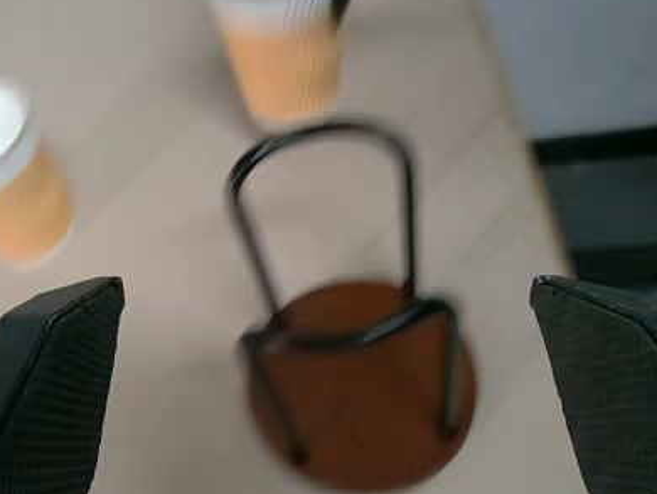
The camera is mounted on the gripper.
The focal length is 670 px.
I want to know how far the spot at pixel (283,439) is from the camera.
0.293 meters.
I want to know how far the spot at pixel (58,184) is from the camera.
0.362 meters.
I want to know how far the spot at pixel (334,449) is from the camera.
0.290 meters.
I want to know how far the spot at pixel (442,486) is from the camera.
0.282 meters.
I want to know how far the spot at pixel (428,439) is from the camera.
0.289 meters.
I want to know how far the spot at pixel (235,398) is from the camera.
0.308 meters.
